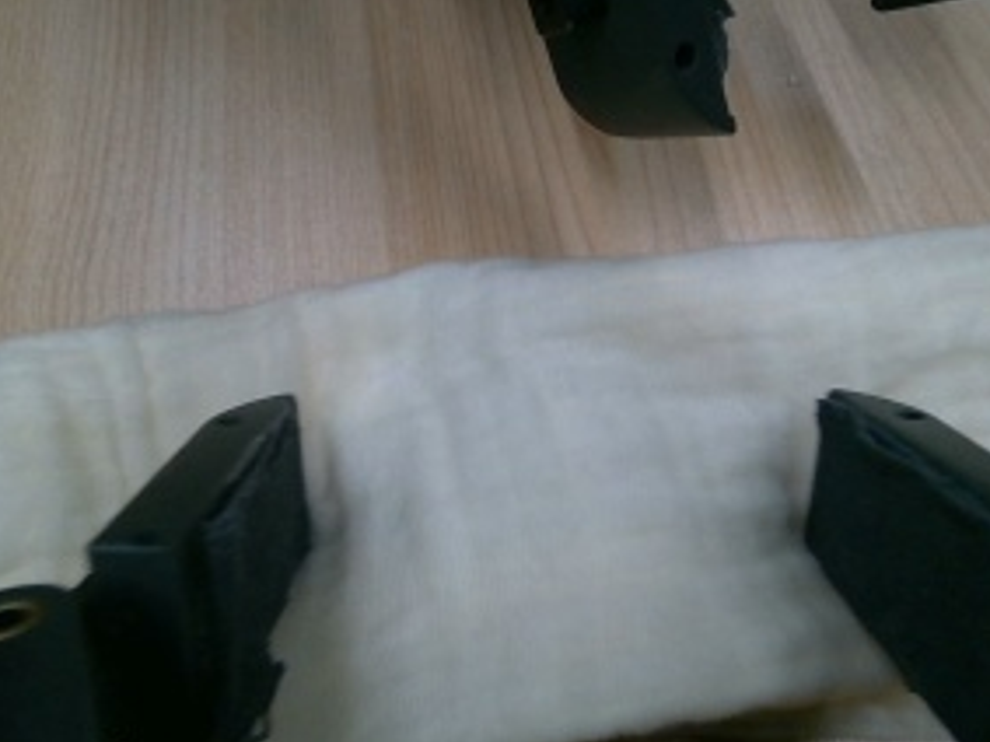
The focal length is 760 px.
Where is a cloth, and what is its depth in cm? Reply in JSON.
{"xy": [561, 589], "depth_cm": 8.2}
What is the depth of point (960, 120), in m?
0.136
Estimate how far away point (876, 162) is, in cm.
13.2
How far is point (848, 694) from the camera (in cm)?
8.3
